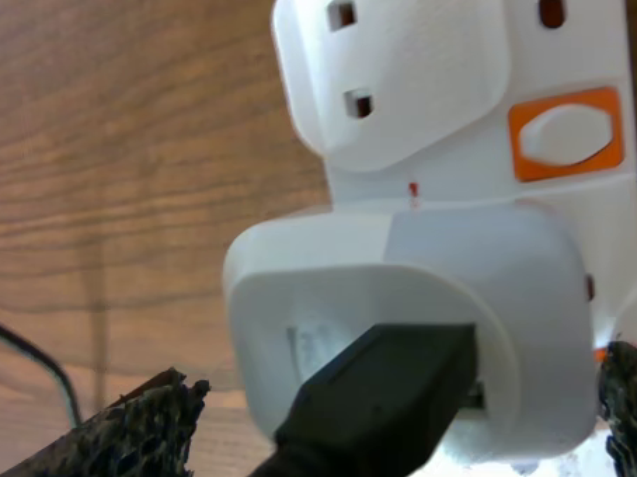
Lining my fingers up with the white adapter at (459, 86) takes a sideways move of 0.6 in to the right.
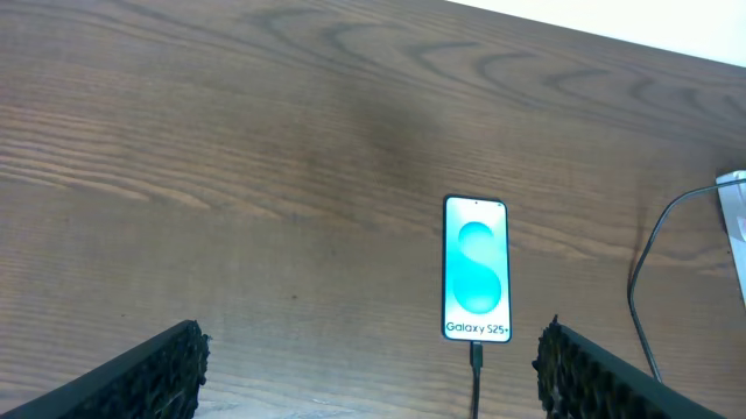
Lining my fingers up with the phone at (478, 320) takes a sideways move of 4.3 in to the right.
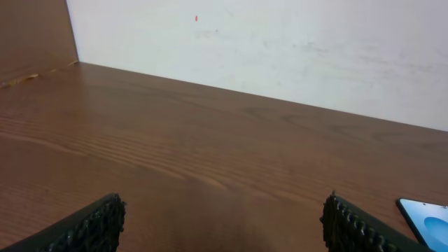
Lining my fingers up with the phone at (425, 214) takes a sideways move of 11.0 in to the right.
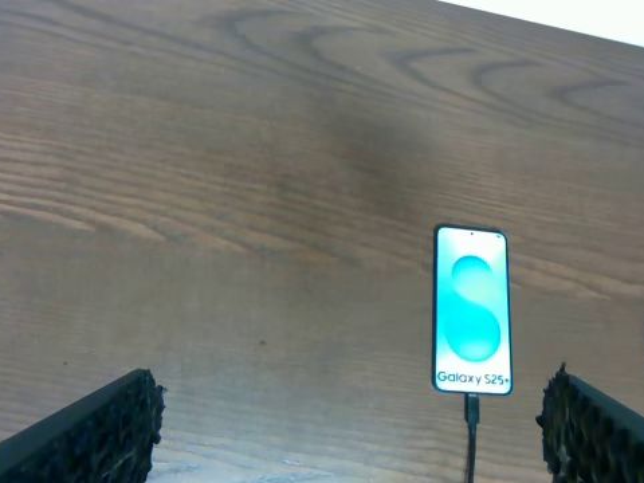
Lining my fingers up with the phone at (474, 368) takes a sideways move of 4.3 in to the right.
